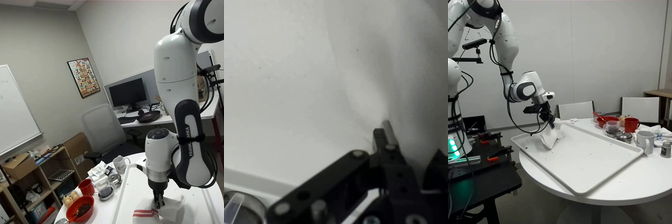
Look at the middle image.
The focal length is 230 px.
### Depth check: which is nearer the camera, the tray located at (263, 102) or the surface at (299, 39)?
The surface at (299, 39) is closer to the camera.

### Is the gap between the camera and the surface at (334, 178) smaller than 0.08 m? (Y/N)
N

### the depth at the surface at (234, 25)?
I'd estimate 23.9 cm.

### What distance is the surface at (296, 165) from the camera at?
Roughly 35.5 cm from the viewpoint.

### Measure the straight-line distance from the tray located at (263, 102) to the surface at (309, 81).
About 7.3 cm apart.

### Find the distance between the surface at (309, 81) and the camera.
25.7 cm from the camera.

